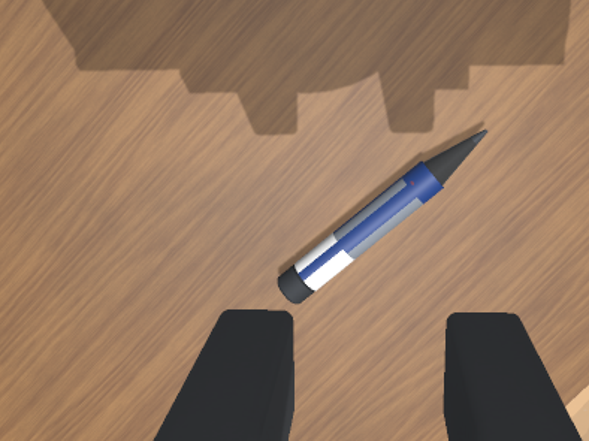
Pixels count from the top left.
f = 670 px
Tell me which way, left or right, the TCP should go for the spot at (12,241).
Left.
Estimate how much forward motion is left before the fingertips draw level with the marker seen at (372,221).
About 104 millimeters.
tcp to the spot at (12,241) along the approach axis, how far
About 110 millimeters.
